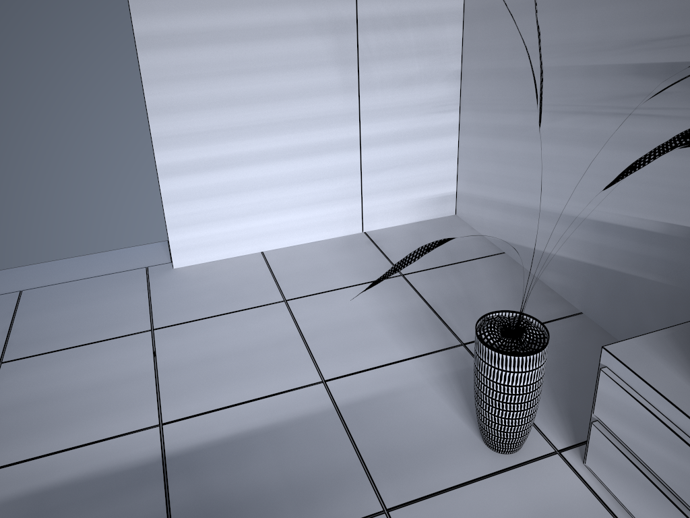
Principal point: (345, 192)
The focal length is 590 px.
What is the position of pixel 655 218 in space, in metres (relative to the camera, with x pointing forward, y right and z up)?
(2.15, 1.12, -0.09)

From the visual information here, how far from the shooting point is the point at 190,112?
2862 millimetres

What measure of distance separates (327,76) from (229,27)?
21.4 inches

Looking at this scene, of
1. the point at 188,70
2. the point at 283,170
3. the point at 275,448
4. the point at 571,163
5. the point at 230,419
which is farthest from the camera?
the point at 283,170

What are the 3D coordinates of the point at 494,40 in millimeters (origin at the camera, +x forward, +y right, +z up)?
(2930, 736, 750)

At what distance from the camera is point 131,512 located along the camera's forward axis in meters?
1.77

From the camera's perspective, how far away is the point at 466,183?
342cm

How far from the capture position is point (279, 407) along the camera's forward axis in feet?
7.07

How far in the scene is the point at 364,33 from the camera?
3011 millimetres

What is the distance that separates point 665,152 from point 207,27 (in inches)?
79.2

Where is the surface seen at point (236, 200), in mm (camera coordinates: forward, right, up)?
(3100, -568, -41)

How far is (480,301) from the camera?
8.98 feet

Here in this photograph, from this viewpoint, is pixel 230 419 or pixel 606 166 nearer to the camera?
pixel 230 419

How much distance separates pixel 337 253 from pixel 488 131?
40.4 inches

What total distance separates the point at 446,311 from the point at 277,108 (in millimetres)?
1287

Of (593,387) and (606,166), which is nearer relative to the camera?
(593,387)

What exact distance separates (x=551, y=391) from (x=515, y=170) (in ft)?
3.71

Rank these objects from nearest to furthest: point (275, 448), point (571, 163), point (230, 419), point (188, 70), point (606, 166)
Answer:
point (275, 448) < point (230, 419) < point (606, 166) < point (571, 163) < point (188, 70)

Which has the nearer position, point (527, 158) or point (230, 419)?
point (230, 419)

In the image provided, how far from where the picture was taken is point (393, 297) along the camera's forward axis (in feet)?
9.15

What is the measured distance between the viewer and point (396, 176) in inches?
133

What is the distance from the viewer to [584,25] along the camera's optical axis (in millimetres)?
2330

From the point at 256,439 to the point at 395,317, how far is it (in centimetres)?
87
